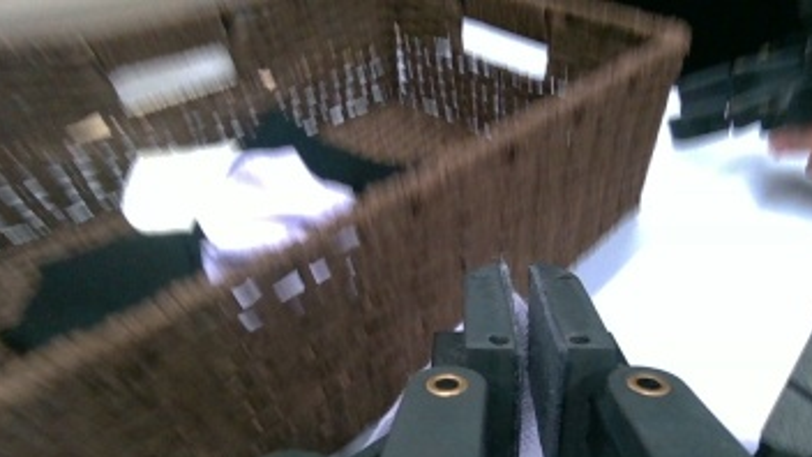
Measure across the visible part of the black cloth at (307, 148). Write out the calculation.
True span ≈ 8.6 cm
Edge pixels: (259, 129), (381, 179)
Span in the image = √((381 - 259)² + (179 - 129)²) = 132 px
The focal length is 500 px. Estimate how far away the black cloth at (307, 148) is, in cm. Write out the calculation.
Distance = focal length · true span / span in the image = 500 · 8.6 / 132 = 32.6 cm
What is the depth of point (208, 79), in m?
0.344
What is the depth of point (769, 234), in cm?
35.6
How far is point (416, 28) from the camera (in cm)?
41.4
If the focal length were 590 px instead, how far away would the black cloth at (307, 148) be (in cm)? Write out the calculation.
Distance = focal length · true span / span in the image = 590 · 8.6 / 132 = 38.4 cm
